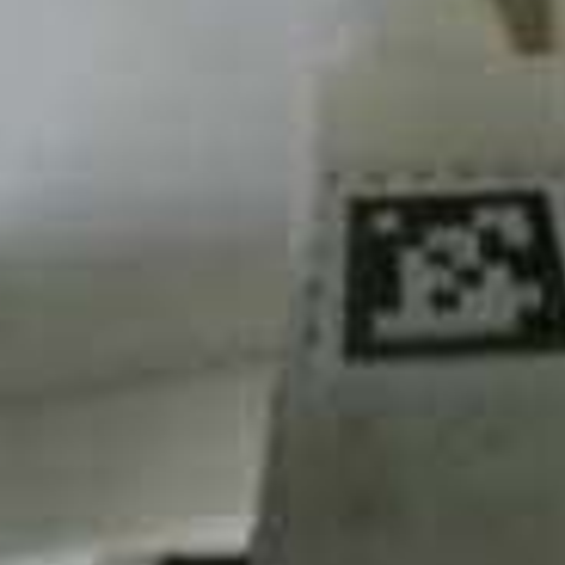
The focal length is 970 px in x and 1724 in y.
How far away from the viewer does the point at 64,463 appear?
157 millimetres

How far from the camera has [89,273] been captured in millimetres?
159

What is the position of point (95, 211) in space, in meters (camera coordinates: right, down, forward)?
(-0.029, -0.006, 0.157)

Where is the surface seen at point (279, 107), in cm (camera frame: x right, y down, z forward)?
(-0.1, -1.5, 15.0)

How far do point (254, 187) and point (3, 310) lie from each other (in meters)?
0.042

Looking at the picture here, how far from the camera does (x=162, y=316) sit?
16.0 cm

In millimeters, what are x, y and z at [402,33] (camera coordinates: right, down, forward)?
(17, -20, 134)

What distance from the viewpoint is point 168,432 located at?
0.156 meters

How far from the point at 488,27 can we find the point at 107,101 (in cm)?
5.9

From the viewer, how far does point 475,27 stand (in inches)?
5.23

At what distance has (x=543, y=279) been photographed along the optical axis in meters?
0.081

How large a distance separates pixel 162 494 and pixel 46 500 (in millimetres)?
18

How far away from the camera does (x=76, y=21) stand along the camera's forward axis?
14.9 centimetres

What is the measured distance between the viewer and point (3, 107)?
154mm

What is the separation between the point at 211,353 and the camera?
0.528ft

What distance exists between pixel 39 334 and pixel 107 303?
11 millimetres

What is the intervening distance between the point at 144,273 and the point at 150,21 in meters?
0.024
